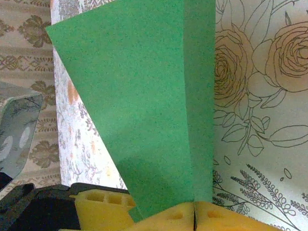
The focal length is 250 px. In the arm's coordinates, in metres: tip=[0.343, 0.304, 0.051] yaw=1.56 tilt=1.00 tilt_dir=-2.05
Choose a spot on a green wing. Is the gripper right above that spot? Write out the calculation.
Green wing: pixel (138, 93)
Spot straight below the gripper: (259, 192)
Gap right in the picture ≈ -0.030 m
Gap up in the picture ≈ 0.046 m
Picture right, in the arm's axes = (cos(yaw), sin(yaw)) = (cos(1.56), sin(1.56)) = (0.011, 1.000)
Picture up, in the arm's axes = (-sin(yaw), cos(yaw)) = (-1.000, 0.011)
Move = gap right * picture right + gap up * picture up = -0.030 * (0.011, 1.000) + 0.046 * (-1.000, 0.011) = (-0.046, -0.029) m
New position = tip + move = (0.343, 0.304) + (-0.046, -0.029) = (0.297, 0.275) m
Length of the move = sqrt((-0.046)^2 + (-0.029)^2) = 0.054 m
Lined up (within 0.02 m)? 0.054 >= 0.02, so no
